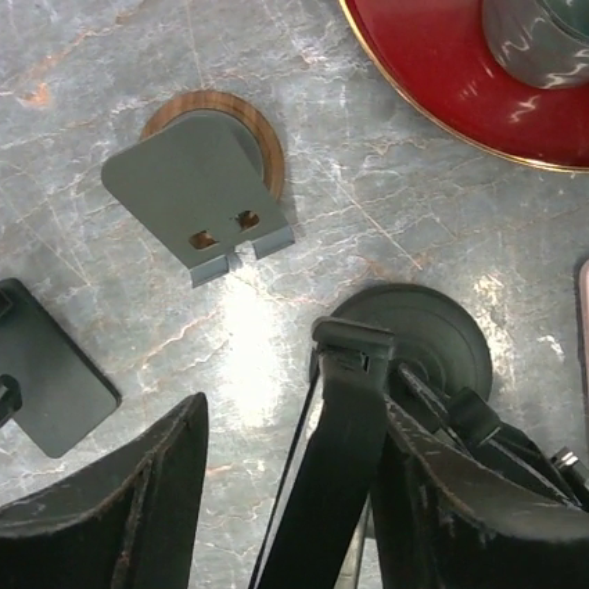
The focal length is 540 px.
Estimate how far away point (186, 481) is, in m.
0.12
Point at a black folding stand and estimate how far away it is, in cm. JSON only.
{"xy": [39, 380], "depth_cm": 36.6}
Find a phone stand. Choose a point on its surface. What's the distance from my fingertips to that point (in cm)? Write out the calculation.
Where the fingertips would meet: pixel (285, 402), depth ≈ 14.9 cm
Phone stand: pixel (203, 179), depth ≈ 27.4 cm
Ahead = object depth − fingertip depth = 27.4 − 14.9 = 12.5 cm
Right of the fingertips ≈ -4.3 cm
Down from the fingertips ≈ -9.7 cm
Total distance = √(ahead² + right² + down²) = √(12.5² + (-4.3)² + (-9.7)²) = 16.4 cm
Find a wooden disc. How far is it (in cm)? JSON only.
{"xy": [211, 100], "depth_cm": 31.8}
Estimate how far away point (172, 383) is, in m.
0.36
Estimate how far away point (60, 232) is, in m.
0.35
